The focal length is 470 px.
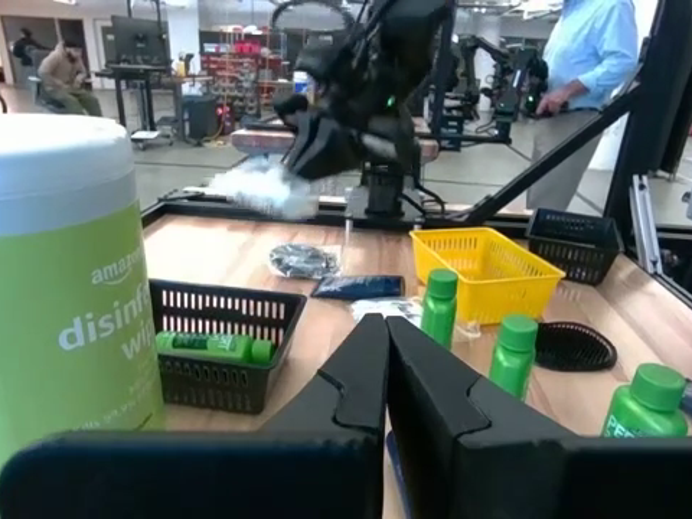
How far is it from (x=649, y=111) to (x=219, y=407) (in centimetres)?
75.1

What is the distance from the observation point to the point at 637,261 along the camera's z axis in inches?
28.57

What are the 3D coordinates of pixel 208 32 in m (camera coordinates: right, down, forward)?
(-1.188, -1.961, 4.027)

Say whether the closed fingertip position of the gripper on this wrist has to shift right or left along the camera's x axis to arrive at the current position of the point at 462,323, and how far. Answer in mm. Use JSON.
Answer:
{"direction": "right", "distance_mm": 114}

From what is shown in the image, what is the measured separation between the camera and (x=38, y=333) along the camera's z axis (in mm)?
190

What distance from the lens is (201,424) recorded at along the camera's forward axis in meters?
0.350

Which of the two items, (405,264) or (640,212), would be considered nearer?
(405,264)

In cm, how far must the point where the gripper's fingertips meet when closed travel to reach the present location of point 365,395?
4.2

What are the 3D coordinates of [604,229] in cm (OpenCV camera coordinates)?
(37.1, -4.2, 66.7)

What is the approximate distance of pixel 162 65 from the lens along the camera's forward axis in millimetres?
4053

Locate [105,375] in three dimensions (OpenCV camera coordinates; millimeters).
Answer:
(-111, 54, 214)

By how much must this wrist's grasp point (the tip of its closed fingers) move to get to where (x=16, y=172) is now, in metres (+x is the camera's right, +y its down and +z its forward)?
(-0.135, -0.053, 0.066)

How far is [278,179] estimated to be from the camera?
0.467 meters

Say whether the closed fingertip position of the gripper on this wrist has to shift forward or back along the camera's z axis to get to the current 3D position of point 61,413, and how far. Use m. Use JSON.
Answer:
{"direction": "forward", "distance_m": 0.093}

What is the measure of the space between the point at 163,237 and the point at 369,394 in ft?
2.367

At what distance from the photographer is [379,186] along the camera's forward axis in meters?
0.756

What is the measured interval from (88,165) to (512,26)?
3.611 m

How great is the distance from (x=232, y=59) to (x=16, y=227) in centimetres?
432.9

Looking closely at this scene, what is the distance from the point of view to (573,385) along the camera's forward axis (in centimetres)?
42.0

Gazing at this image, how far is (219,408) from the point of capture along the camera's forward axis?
1.187 feet

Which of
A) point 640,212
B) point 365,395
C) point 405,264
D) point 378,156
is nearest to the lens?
point 365,395

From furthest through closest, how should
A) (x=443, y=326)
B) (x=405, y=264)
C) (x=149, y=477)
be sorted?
(x=405, y=264) → (x=443, y=326) → (x=149, y=477)

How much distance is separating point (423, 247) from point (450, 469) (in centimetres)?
52.8

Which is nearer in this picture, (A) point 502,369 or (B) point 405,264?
(A) point 502,369

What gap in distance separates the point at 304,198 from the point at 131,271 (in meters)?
0.266

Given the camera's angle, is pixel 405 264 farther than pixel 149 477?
Yes

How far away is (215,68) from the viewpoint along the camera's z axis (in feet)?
13.454
